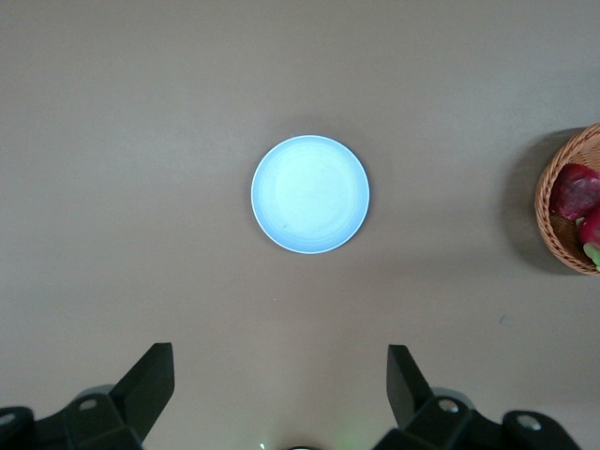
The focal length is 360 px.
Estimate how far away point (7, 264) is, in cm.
68.4
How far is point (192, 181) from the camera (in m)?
0.64
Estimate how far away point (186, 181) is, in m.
0.64
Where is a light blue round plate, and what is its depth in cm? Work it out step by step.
Location: (309, 183)
Endpoints: (310, 135), (310, 253)
Span in pixels = 253 - 135 = 118 px
Real span ~ 19.9 cm
Depth = focal length * real span / span in pixels = 360 * 19.9 / 118 = 60.7 cm
